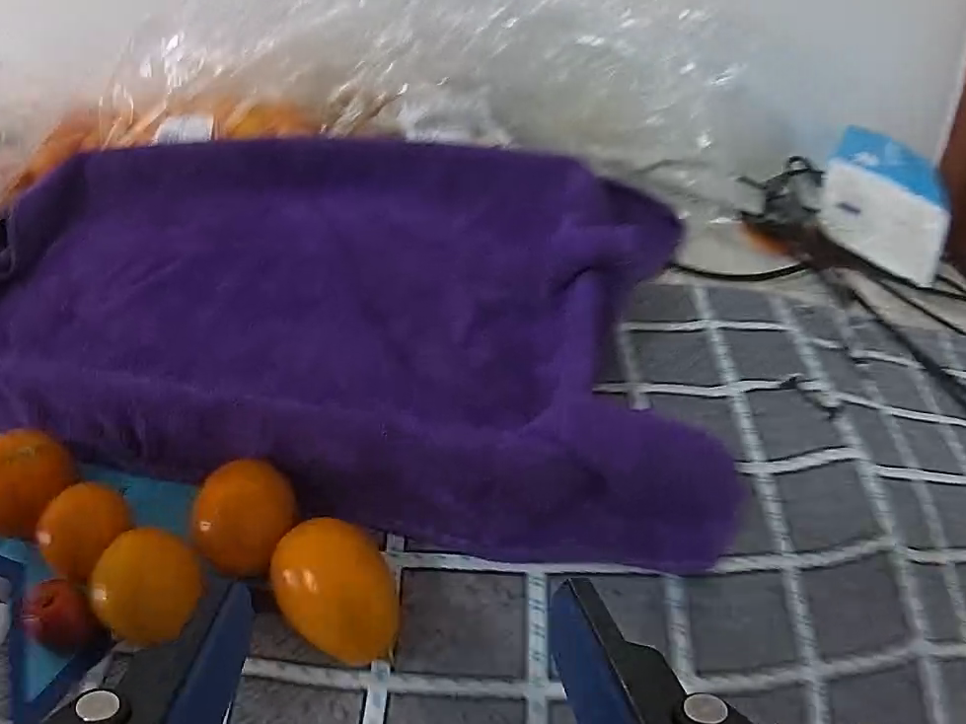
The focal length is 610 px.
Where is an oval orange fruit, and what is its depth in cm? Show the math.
Pixel: (335, 591)
Opposite edges: (302, 523), (371, 661)
Size in the image = √((371 − 302)² + (661 − 523)²) = 154 px
Actual size ≈ 4.2 cm
Distance = focal length × actual size ÷ size in the image = 610 × 4.2 ÷ 154 = 16.6 cm
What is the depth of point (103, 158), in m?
0.342
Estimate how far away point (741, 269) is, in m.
0.280
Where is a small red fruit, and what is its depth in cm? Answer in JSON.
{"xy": [57, 611], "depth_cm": 15.5}
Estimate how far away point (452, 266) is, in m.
0.275
